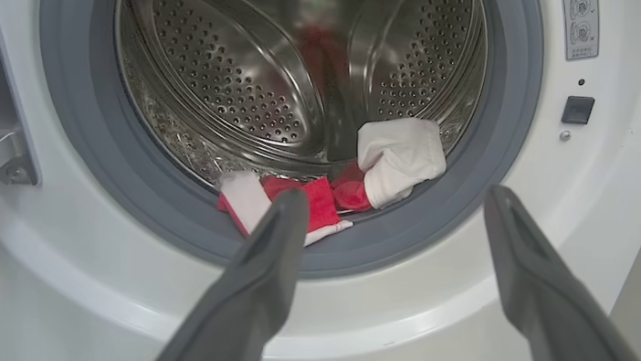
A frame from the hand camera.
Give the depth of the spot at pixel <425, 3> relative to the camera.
59.3 cm
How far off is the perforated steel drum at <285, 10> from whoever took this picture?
64.3 cm
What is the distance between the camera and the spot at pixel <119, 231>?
37.7 cm
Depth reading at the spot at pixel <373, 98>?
67.9 cm
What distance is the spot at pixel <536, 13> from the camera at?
28.2 cm
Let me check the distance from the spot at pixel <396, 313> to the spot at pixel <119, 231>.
24.9 cm
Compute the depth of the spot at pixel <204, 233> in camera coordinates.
37.9 cm
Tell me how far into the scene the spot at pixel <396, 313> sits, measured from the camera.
42.3 cm
